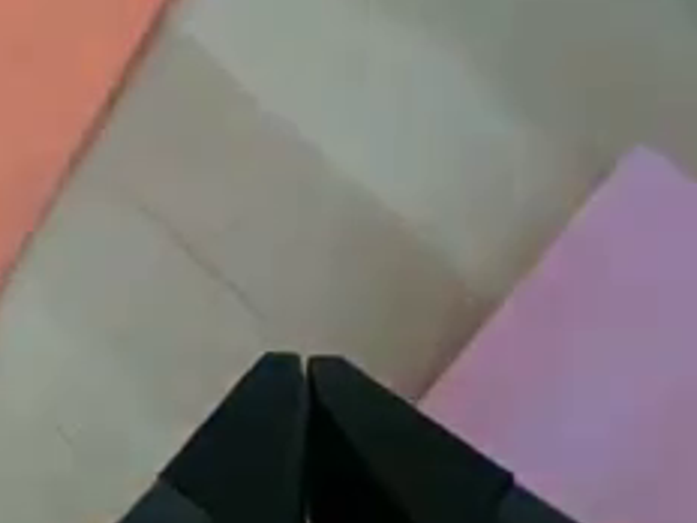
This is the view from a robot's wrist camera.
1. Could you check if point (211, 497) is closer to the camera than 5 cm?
no
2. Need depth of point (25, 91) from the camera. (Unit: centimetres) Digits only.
13.2
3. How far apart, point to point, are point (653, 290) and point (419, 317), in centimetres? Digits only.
2.9
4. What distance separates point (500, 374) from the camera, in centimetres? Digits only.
12.7
